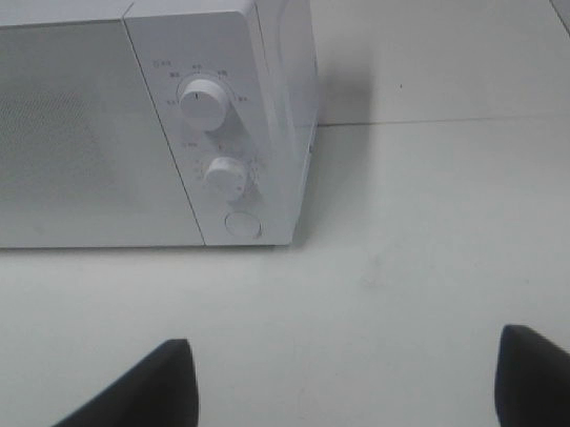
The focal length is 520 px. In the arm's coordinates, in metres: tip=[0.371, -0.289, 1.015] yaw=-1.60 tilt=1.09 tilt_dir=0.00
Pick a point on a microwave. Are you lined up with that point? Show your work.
Microwave: pixel (147, 126)
Where the gripper would land if it went straight down: below the picture
Gap right in the picture ≈ -0.163 m
Gap up in the picture ≈ 0.316 m
Picture right, in the arm's axes = (cos(yaw), sin(yaw)) = (cos(-1.60), sin(-1.60)) = (-0.029, -1.000)
Picture up, in the arm's axes = (-sin(yaw), cos(yaw)) = (1.000, -0.029)
Move = gap right · picture right + gap up · picture up = -0.163 · (-0.029, -1.000) + 0.316 · (1.000, -0.029) = (0.321, 0.154) m
New position = tip + move = (0.371, -0.289) + (0.321, 0.154) = (0.692, -0.135) m
Distance to move = √(0.321² + 0.154²) = 0.356 m
Lined up (within 0.02 m)? 0.356 ≥ 0.02, so no
